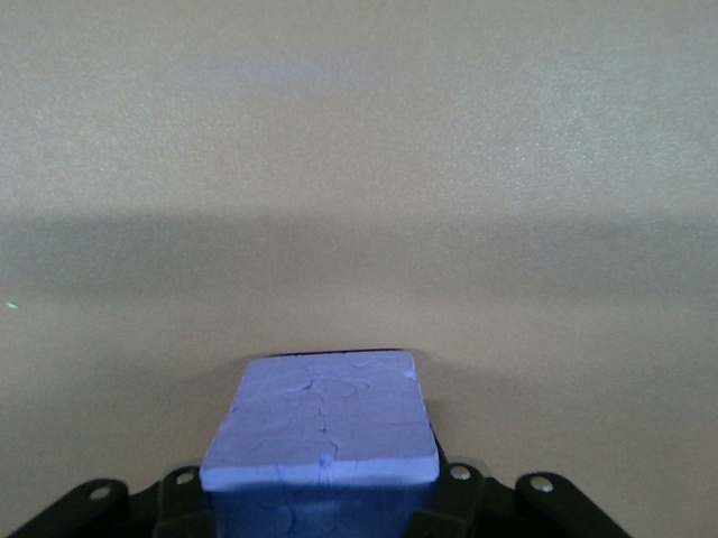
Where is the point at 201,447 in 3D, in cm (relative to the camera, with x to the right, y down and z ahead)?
(-6.4, 7.0, 17.1)

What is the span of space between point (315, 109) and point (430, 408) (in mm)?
119

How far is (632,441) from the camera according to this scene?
0.172 metres

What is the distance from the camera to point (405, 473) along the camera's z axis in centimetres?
10.1

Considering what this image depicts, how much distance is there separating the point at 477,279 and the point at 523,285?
0.017m

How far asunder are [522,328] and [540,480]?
0.067m

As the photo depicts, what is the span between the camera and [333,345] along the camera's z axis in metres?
0.164

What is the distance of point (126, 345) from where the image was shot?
0.164 meters

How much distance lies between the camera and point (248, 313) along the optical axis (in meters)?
0.162

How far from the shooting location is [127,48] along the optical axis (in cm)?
14.6

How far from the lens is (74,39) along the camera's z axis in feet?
0.476

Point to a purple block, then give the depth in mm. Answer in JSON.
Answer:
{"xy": [323, 432], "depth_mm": 111}

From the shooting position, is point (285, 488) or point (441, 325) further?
point (441, 325)

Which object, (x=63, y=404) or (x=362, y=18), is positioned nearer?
(x=362, y=18)

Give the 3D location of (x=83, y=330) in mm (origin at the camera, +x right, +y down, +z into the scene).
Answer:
(-105, 22, 162)

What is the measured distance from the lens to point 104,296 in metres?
0.160

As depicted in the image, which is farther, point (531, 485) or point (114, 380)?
point (114, 380)
